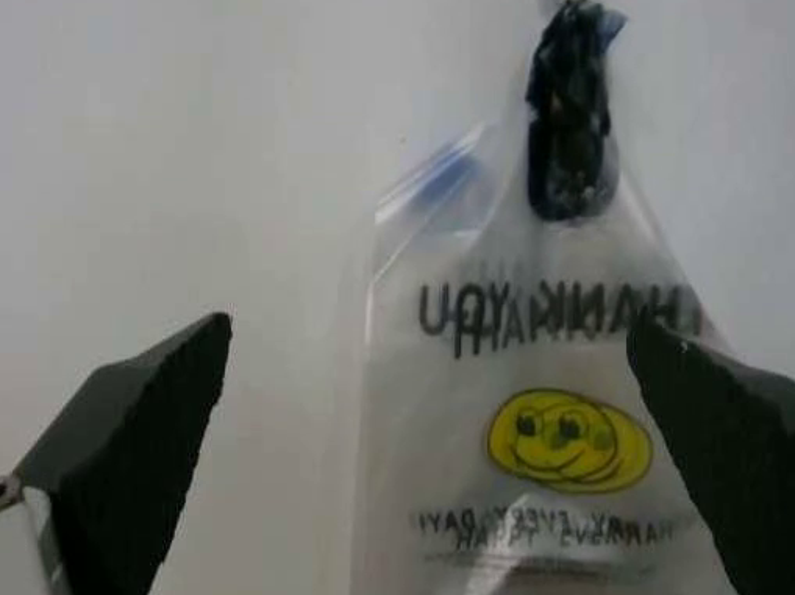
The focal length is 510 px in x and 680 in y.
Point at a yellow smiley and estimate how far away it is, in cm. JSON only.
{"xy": [572, 444], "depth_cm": 42.6}
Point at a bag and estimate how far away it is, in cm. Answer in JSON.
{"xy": [531, 531], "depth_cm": 42.9}
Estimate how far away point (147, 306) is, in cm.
39.1
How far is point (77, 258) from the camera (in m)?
0.376
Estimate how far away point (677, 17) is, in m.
0.426
